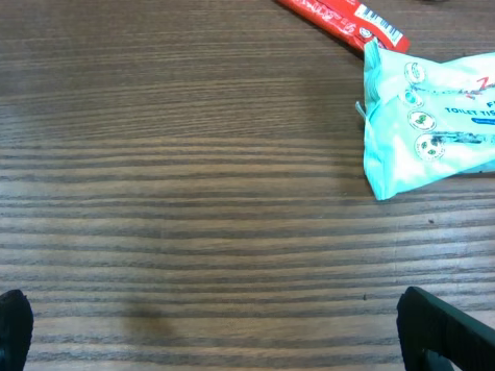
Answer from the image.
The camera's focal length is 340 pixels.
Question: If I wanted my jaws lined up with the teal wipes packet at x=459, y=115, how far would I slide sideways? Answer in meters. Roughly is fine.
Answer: 0.12 m to the right

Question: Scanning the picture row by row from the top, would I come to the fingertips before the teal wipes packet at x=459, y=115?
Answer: No

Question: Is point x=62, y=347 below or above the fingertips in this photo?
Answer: Below

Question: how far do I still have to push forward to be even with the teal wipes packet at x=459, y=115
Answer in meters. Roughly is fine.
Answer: Roughly 0.10 m

